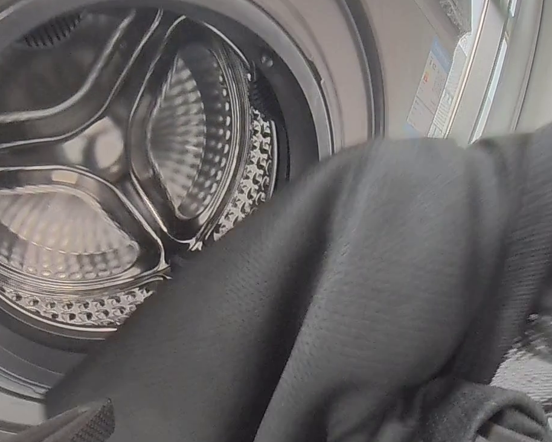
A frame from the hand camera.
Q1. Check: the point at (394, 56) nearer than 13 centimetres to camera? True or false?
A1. False.

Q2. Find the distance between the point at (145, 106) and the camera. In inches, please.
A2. 16.4 inches.

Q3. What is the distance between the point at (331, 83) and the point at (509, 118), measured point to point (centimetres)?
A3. 213.9 centimetres.

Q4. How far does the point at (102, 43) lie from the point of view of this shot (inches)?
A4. 14.1 inches.

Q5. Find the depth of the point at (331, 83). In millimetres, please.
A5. 247 millimetres.

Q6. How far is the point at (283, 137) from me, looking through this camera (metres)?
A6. 0.293 metres.

